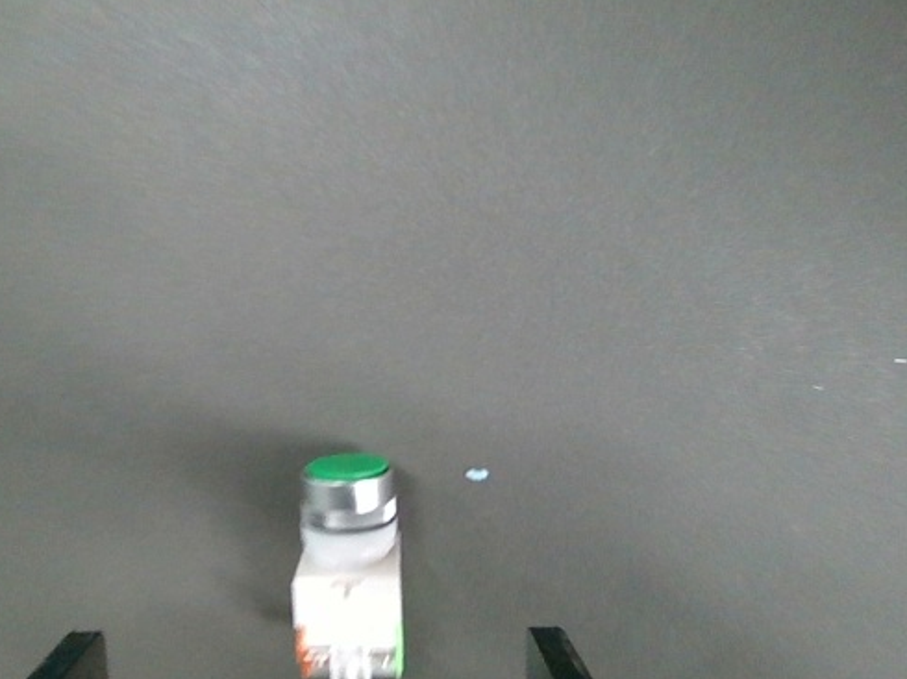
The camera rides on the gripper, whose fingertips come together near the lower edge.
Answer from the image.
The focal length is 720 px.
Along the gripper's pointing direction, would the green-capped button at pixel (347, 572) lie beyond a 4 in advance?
No

